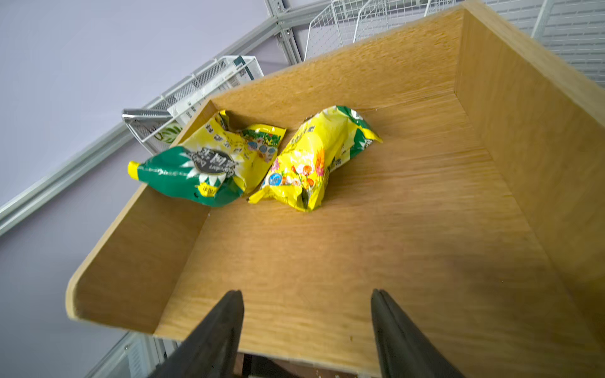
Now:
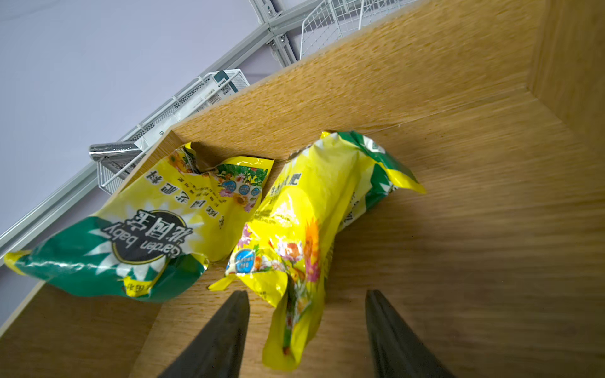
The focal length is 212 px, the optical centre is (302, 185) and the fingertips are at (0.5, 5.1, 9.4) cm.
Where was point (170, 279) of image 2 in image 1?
[222, 192]
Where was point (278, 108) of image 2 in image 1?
[294, 90]
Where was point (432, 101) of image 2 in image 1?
[397, 94]
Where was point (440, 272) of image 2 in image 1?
[387, 187]
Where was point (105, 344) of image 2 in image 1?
[176, 233]
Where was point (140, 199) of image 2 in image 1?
[202, 141]
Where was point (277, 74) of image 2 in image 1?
[297, 66]
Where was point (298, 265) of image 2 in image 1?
[310, 176]
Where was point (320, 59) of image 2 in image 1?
[327, 59]
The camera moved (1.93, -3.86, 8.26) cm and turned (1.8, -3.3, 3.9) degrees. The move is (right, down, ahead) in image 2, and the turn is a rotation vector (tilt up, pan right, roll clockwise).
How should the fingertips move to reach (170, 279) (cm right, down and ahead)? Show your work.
Same point in image 1: (222, 192)
Lens distortion: small, but non-square pixels can throw off triangulation
Depth ≈ 13.5 cm
Right of the camera ≈ -8.5 cm
Down from the camera ≈ 5.6 cm
Offset = (right, down, depth) - fingertips = (-8.5, 5.6, 13.5) - (0.5, 5.1, 9.4) = (-9.0, 0.5, 4.1) cm
Would closing now pinch that exact spot? no
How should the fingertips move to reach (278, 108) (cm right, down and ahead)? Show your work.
Same point in image 1: (294, 90)
Lens distortion: small, but non-square pixels can throw off triangulation
Depth ≈ 19.0 cm
Right of the camera ≈ -2.2 cm
Down from the camera ≈ -6.4 cm
Offset = (right, down, depth) - fingertips = (-2.2, -6.4, 19.0) - (0.5, 5.1, 9.4) = (-2.7, -11.5, 9.6) cm
Would closing now pinch that exact spot? no
